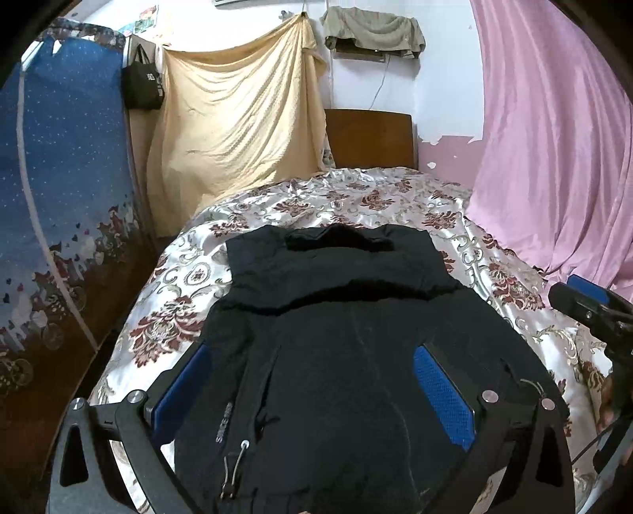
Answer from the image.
Depth reading at the surface at (400,173)?
Answer: 1.48 meters
Give me the direct distance from the surface at (322,137) to the surface at (459,178).
Answer: 0.99 meters
Please report the distance between the lens and the surface at (319,358).
Answer: 0.29 meters
Give the 3D distance separating the surface at (319,358) and the surface at (400,173).
Answer: 1.55 meters
Which is closer: the surface at (322,137), the surface at (459,178)?
Answer: the surface at (459,178)
I need to know which is nearer the camera, the surface at (407,458) or the surface at (375,164).
Answer: the surface at (407,458)
Check whether the distance from the camera to the surface at (324,155) is below 0.8 meters.
Answer: no
